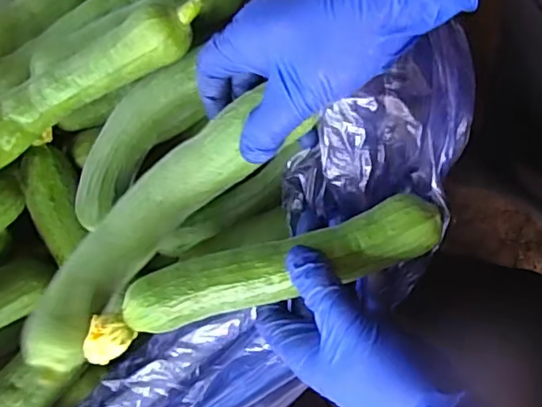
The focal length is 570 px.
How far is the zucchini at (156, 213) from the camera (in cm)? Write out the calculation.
Opposite edges: (263, 94), (25, 363)
True size: about 22.3 cm
Apparent size = sqrt((263 - 25)^2 + (363 - 94)^2) = 359 px
Depth = focal length * true size / apparent size = 570 * 22.3 / 359 = 35.4 cm
